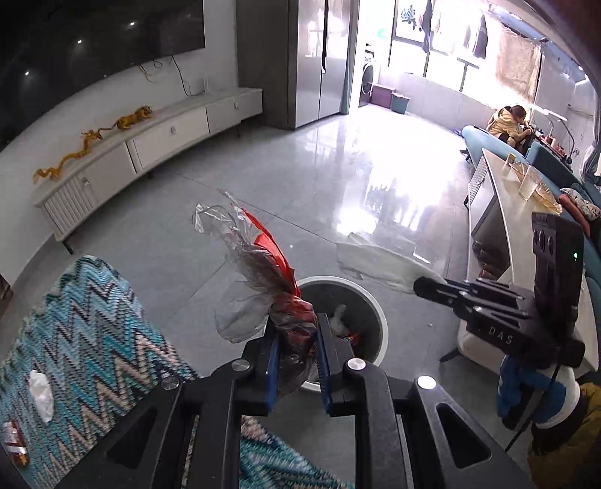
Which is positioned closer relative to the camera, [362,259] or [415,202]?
[362,259]

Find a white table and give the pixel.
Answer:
(500,226)

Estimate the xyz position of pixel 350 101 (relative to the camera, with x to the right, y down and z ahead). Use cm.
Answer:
(60.9, -181.3, 211.1)

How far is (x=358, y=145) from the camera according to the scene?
160.7 centimetres

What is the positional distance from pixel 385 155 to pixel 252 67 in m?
1.326

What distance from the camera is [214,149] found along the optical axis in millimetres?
1512

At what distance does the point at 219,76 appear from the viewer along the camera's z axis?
138.0 cm

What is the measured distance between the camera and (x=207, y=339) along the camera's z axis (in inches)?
26.14

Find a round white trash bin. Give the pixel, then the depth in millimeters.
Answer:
(379, 320), 443 millimeters

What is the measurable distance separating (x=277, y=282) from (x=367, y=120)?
2.707m

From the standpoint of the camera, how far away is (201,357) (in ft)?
2.049

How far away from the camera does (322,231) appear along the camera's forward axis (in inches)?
38.23

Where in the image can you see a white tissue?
(41, 391)

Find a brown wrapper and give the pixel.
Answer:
(15, 444)

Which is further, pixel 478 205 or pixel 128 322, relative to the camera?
pixel 478 205

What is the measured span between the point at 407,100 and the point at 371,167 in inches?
89.61

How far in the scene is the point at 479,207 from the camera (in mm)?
804

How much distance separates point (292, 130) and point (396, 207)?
1.192 meters

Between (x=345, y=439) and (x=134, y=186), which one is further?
(x=134, y=186)

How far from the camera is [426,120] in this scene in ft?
8.786

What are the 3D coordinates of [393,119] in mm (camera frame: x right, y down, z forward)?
(1216, -1801, 2335)
